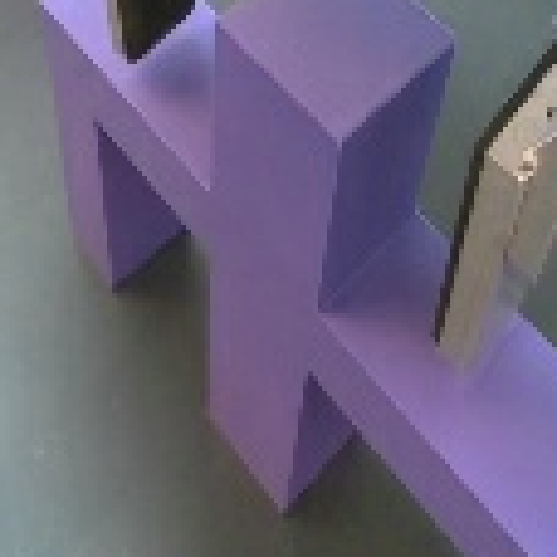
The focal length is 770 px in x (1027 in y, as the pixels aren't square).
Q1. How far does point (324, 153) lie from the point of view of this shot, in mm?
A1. About 124 mm.

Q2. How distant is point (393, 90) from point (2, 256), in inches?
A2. 6 in

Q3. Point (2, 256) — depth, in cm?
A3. Around 23 cm.

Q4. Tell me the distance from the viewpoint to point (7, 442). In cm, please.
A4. Roughly 20 cm from the viewpoint.

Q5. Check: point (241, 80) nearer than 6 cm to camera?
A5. no

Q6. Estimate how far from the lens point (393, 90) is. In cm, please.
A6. Looks like 13 cm.

